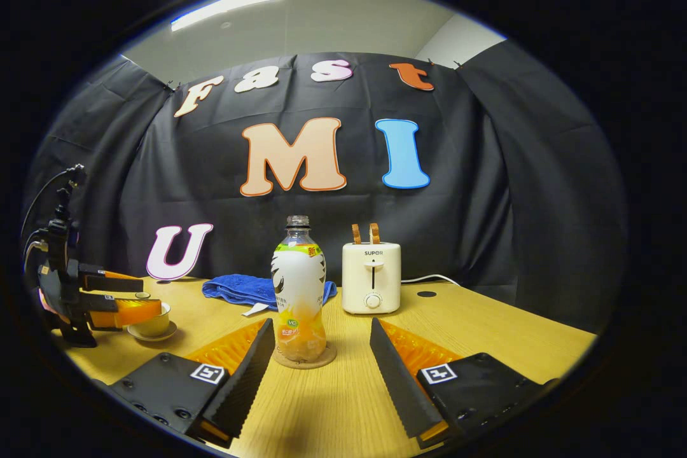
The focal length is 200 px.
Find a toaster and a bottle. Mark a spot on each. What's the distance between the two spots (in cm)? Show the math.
Toaster: pixel (372, 259), depth ≈ 40.7 cm
Bottle: pixel (298, 259), depth ≈ 21.7 cm
Difference in the image plane ≈ 12.7 cm
Depth difference = 40.7 - 21.7 = 19.0 cm
Distance = √(difference in the image plane² + depth difference²) = √(12.7² + 19.0²) = 22.9 cm
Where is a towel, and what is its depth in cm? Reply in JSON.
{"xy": [239, 288], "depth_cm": 50.6}
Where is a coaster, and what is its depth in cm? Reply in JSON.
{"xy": [327, 357], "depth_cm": 25.0}
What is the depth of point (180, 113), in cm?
66.8
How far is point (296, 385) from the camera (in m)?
0.181
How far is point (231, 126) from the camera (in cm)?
65.9
